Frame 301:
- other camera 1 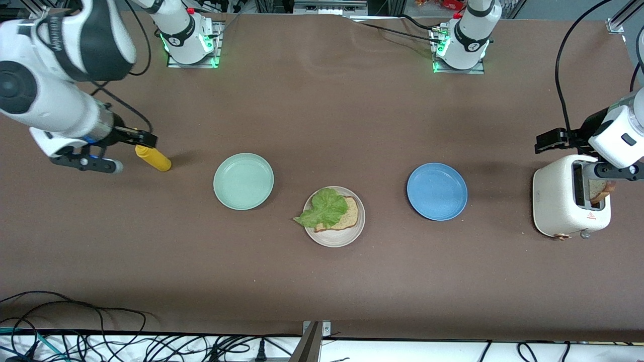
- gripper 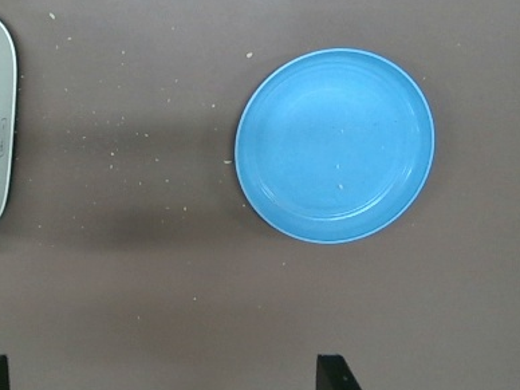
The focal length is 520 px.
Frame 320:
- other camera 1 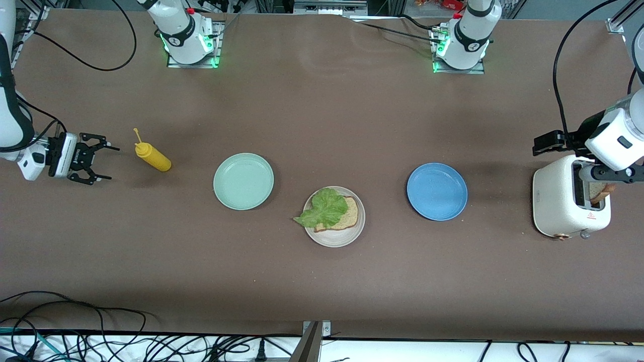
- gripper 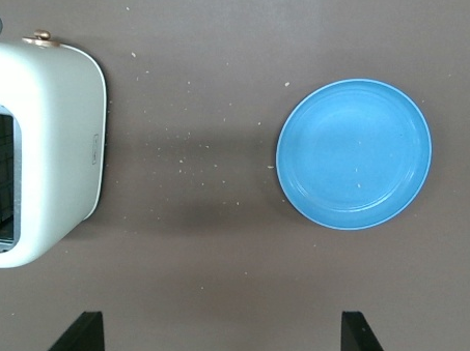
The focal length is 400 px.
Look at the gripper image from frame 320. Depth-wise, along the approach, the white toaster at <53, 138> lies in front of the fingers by 22.6 cm.
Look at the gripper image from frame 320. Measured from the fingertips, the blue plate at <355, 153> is 40.3 cm away.
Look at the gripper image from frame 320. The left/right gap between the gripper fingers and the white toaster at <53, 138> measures 17.8 cm to the left.
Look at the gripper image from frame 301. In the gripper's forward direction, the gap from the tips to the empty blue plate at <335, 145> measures 37.4 cm.
